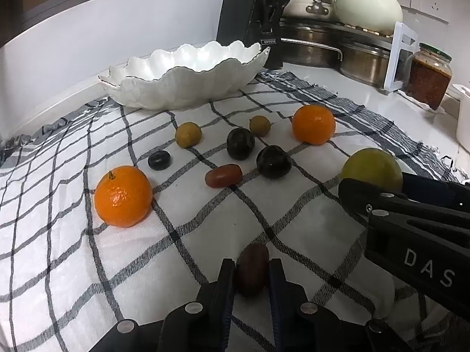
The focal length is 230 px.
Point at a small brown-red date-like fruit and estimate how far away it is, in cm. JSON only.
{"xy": [253, 269], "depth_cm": 11.4}
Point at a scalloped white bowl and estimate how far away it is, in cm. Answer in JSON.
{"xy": [185, 72], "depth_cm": 21.1}
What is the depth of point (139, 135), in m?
0.240
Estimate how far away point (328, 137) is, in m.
0.208
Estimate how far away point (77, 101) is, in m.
0.330
